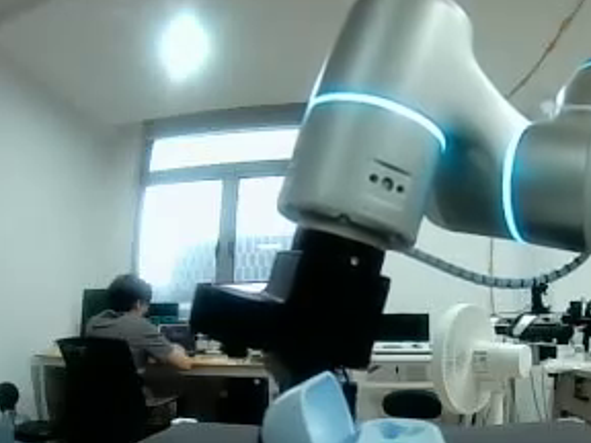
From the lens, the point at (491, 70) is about two hundred thirty-nine centimetres away.
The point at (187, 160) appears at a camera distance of three hundred thirty-three centimetres.
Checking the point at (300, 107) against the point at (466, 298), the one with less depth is the point at (466, 298).
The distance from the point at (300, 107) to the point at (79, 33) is one hundred sixty-seven centimetres.
